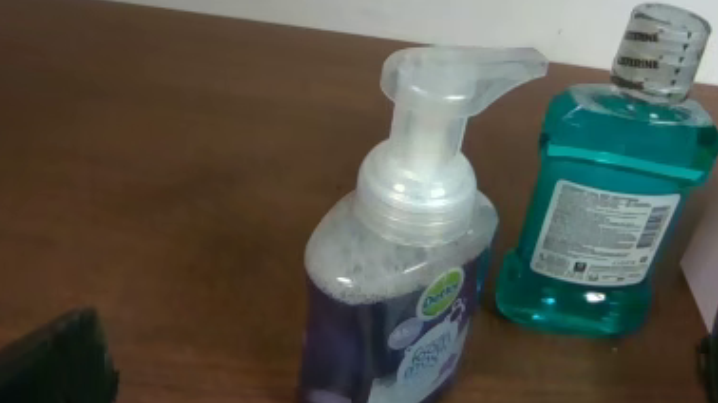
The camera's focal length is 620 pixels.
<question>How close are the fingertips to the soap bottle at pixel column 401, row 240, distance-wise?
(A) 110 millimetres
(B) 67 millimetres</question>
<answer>(A)</answer>
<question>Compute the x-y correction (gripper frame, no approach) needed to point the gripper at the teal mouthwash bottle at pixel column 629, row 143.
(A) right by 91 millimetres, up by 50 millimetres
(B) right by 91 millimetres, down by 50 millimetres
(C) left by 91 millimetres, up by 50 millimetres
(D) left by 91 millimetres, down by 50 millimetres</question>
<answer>(B)</answer>
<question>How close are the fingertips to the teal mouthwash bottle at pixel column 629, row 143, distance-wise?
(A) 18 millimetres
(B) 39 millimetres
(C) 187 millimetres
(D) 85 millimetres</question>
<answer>(C)</answer>
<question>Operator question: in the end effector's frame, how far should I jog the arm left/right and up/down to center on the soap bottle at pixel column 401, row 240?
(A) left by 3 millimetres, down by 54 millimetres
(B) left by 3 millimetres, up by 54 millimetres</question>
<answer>(A)</answer>
